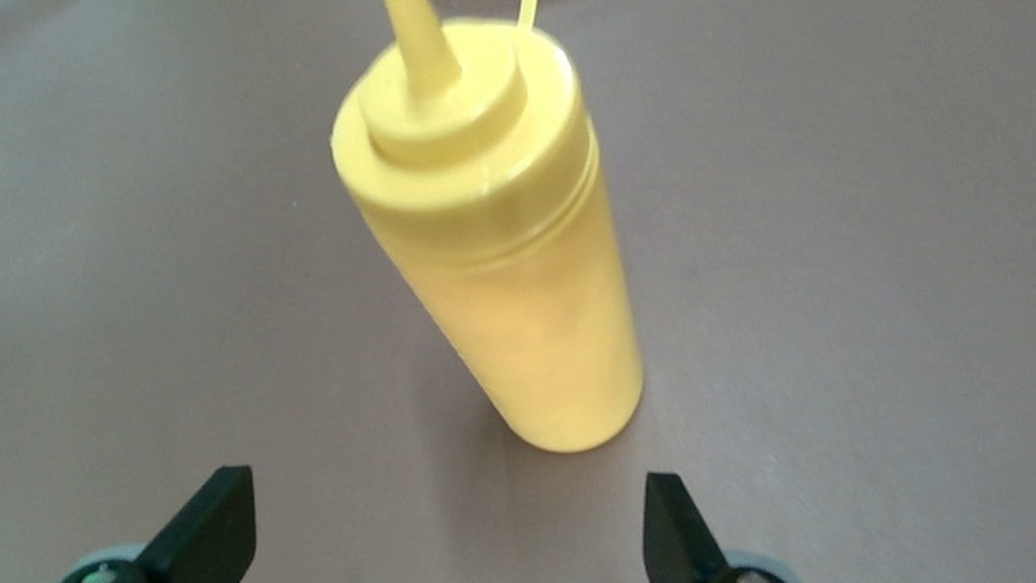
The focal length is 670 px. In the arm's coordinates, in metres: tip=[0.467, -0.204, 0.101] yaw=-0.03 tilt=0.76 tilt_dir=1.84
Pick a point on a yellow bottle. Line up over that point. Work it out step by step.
Yellow bottle: pixel (463, 143)
Where the gripper would land: (545, 557)
Gap right in the image ≈ 0.021 m (as if seen from straight overhead; perspective puts the point's pixel left of the landing spot)
Gap up in the image ≈ 0.053 m
Image right, in the arm's axes = (cos(yaw), sin(yaw)) = (cos(-0.03), sin(-0.03)) = (1.000, -0.030)
Image up, in the arm's axes = (-sin(yaw), cos(yaw)) = (0.030, 1.000)
Move = gap right × image right + gap up × image up = 0.021 × (1.000, -0.030) + 0.053 × (0.030, 1.000) = (0.023, 0.052) m
New position = tip + move = (0.467, -0.204) + (0.023, 0.052) = (0.490, -0.152) m
Distance to move = √(0.023² + 0.052²) = 0.057 m
Lined up already (within 0.02 m)? 0.057 ≥ 0.02, so no
